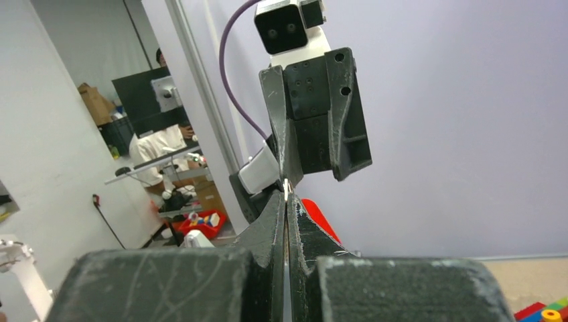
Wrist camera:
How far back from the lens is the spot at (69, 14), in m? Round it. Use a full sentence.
The depth of the spot at (69, 14) is 2.57 m.
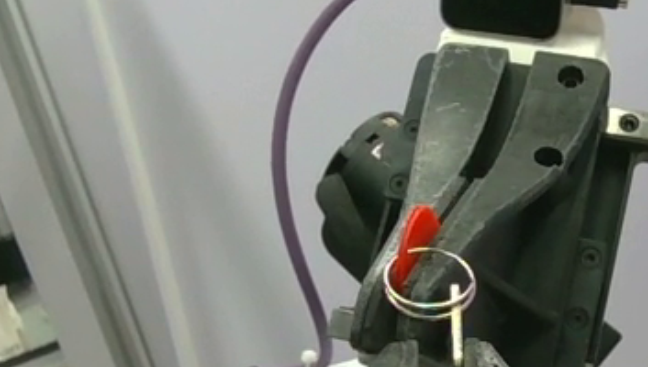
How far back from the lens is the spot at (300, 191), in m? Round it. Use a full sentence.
The depth of the spot at (300, 191) is 0.83 m.
